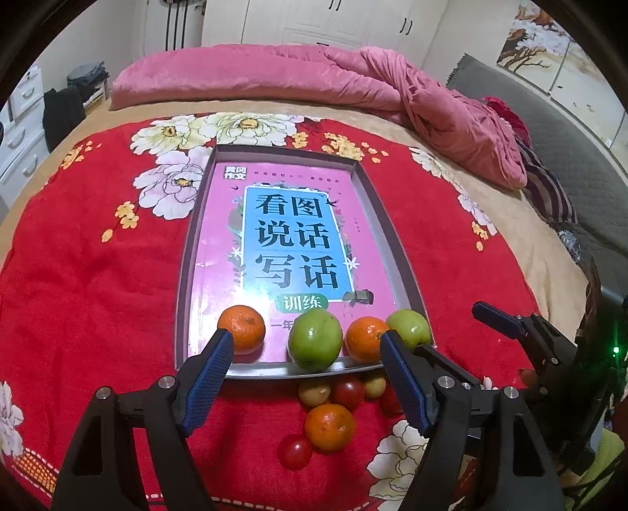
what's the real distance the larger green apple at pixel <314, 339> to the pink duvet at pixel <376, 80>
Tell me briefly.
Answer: About 831 mm, straight-line.
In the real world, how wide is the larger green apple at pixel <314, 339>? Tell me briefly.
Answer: About 41 mm.
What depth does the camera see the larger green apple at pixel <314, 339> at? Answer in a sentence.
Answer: It's about 175 mm away.
